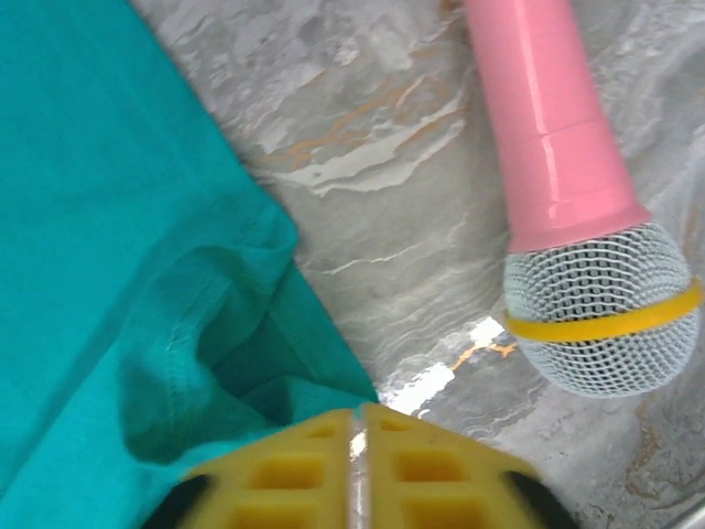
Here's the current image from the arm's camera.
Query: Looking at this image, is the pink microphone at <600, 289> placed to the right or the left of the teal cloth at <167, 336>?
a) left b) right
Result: b)
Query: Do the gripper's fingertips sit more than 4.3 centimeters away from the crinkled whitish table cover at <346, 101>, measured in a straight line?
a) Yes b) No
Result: a)
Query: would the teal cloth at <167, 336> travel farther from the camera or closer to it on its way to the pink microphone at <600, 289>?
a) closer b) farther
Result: a)
